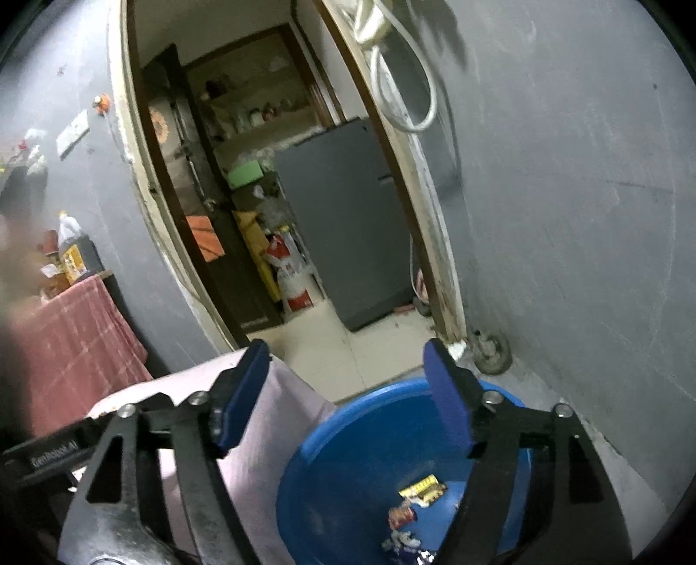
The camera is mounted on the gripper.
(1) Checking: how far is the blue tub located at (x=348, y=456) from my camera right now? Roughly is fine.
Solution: About 30 centimetres from the camera.
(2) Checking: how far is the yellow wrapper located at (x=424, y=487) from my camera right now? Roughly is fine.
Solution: About 34 centimetres from the camera.
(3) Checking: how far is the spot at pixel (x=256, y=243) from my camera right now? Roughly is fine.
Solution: About 156 centimetres from the camera.
